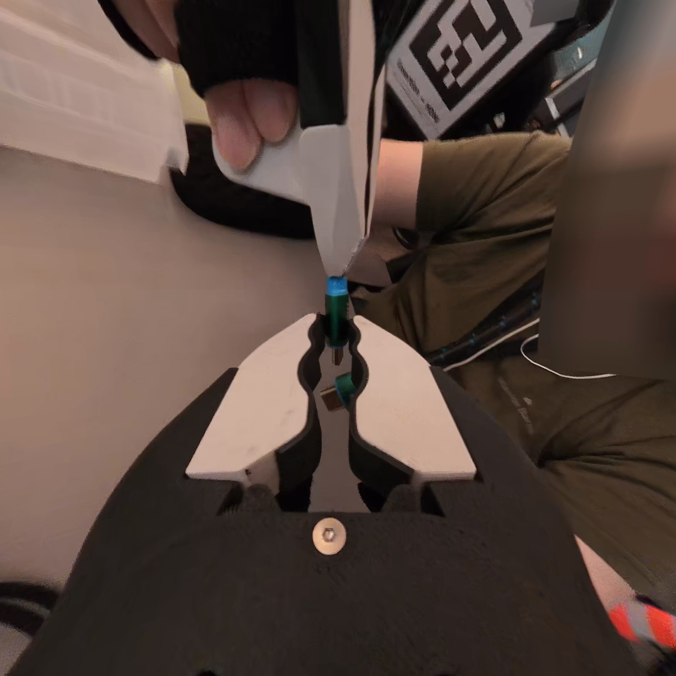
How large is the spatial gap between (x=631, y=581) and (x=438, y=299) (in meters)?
0.316

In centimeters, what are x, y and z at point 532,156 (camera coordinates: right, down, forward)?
(22.1, -20.7, 32.3)

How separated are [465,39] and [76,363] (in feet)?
2.658

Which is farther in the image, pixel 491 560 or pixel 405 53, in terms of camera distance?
pixel 405 53

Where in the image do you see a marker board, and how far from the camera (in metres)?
(466, 53), 0.561 metres

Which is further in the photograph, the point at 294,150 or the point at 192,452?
the point at 294,150

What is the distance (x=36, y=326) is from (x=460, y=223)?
429 mm

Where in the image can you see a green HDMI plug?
(336, 310)

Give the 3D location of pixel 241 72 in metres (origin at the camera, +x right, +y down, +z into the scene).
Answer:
(-0.028, -0.076, 0.082)

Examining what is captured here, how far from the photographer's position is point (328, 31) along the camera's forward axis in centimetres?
7.1

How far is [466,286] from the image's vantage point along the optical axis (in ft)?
1.254

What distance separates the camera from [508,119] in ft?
5.132

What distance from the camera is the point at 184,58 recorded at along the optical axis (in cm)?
8.5

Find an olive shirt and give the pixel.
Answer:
[495, 255]

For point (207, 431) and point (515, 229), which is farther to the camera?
point (515, 229)

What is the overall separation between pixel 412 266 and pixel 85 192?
0.398 m

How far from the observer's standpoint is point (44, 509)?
16.9cm

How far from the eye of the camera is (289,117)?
0.093 metres

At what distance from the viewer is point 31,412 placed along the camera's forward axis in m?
0.180

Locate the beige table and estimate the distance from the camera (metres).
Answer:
(109,292), 0.227 metres

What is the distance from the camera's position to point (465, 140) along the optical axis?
34.3 centimetres
